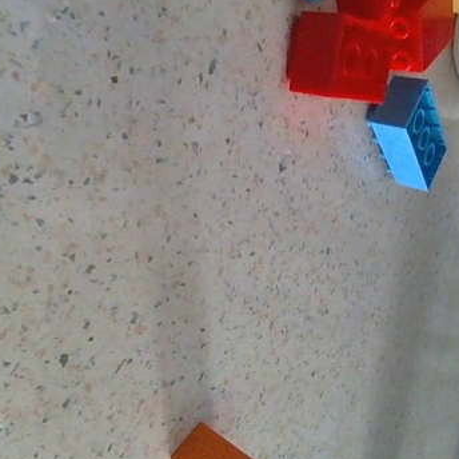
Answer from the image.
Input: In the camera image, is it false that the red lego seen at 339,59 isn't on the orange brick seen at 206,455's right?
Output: yes
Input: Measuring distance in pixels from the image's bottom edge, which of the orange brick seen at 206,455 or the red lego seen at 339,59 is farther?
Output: the red lego
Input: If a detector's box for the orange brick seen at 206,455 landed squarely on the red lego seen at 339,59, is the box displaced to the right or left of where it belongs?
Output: right
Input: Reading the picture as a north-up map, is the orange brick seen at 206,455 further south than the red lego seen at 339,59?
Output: yes
